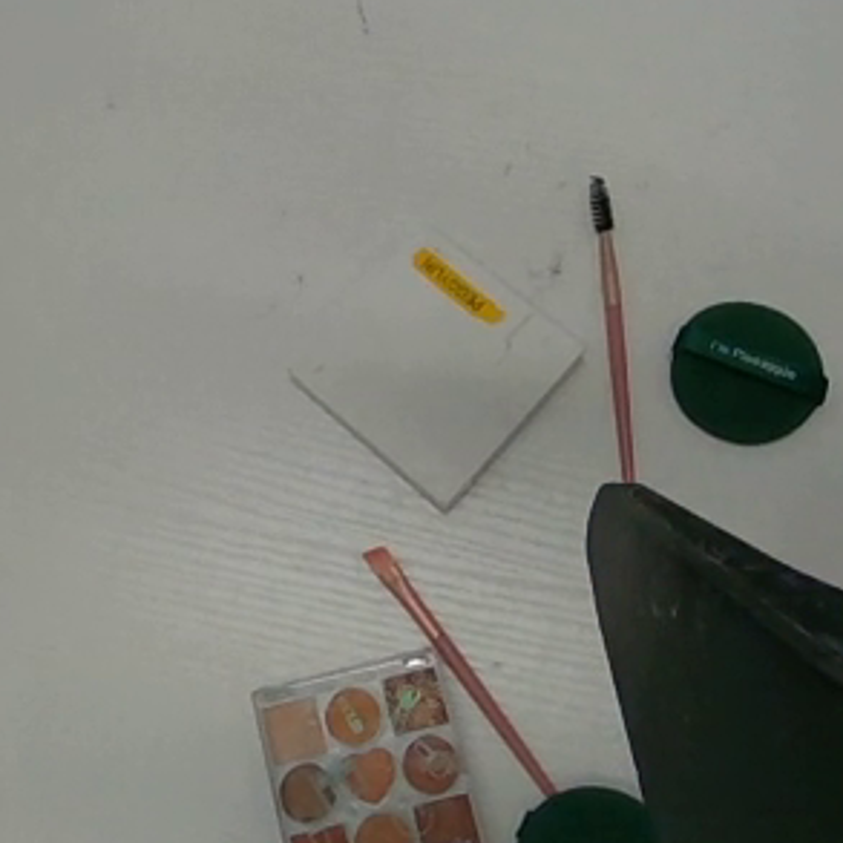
Query: Wider than 3 centimetres? I mean the white card at (430, 358).
Result: yes
Query: Estimate how far from the lens the palette at (363, 758) is.
Result: about 37.1 centimetres
